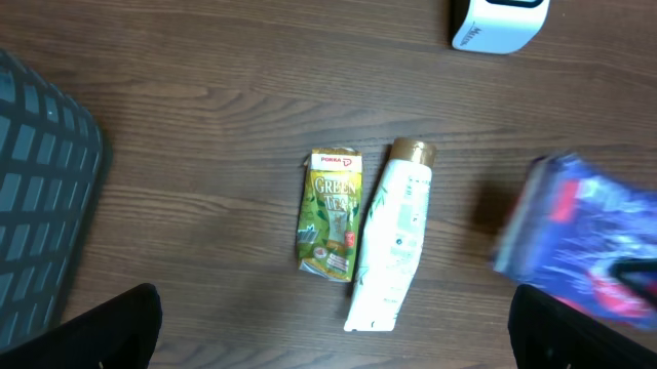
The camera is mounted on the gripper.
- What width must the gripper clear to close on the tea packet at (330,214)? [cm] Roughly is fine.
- about 7cm
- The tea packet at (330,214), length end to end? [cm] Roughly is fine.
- about 13cm
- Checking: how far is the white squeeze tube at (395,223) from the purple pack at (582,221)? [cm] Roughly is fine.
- about 16cm
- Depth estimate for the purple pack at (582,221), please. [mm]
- about 290mm
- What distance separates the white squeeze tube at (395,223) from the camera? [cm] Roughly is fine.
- about 35cm
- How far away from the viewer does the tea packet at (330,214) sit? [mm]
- about 339mm
